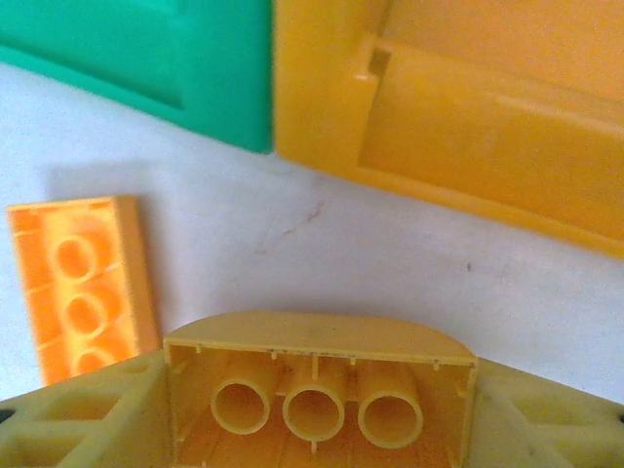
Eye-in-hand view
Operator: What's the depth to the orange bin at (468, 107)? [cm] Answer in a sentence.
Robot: The orange bin at (468, 107) lies at roughly 5.3 cm from the camera.
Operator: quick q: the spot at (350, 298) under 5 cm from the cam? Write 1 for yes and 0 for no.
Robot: 0
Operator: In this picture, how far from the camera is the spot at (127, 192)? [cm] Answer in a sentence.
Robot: In camera coordinates, the spot at (127, 192) has a depth of 11.0 cm.
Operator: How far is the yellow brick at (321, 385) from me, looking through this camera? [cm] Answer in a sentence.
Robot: In camera coordinates, the yellow brick at (321, 385) has a depth of 7.6 cm.
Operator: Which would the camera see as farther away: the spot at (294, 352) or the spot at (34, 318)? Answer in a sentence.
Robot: Of the spot at (294, 352) and the spot at (34, 318), the more remote from the camera is the spot at (34, 318).
